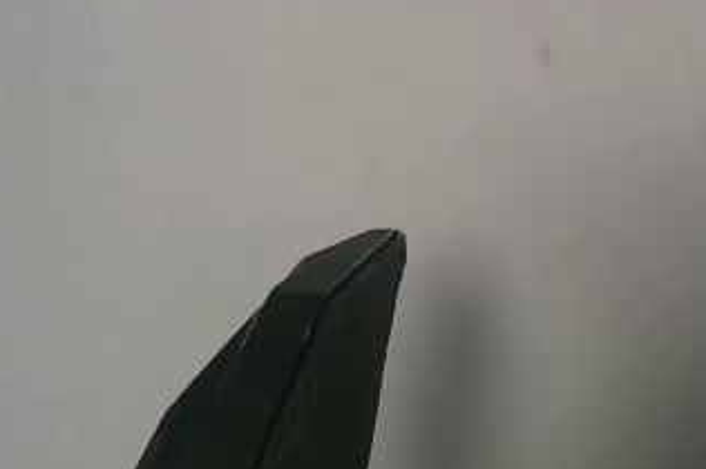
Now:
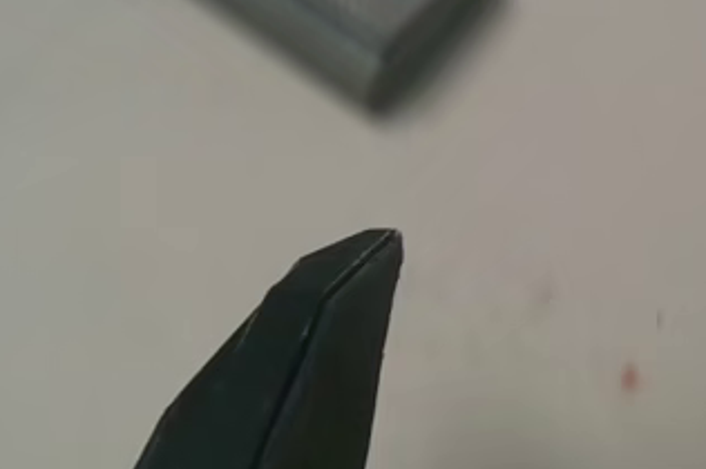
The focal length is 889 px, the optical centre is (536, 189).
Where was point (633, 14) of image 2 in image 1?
out of view
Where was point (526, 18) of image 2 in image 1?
out of view
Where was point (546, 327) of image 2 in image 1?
out of view
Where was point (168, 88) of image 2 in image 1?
out of view
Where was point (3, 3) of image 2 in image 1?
out of view
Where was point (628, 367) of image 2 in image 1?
out of view
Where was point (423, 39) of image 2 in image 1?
out of view
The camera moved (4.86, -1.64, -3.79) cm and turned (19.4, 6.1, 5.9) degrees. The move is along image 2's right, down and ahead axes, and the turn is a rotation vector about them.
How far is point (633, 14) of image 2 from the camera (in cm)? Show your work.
Match in image 1: out of view, so can't triangulate
Estimated depth ≈ 26.8 cm
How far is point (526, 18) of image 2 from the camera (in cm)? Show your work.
Match in image 1: out of view, so can't triangulate
Estimated depth ≈ 25.9 cm
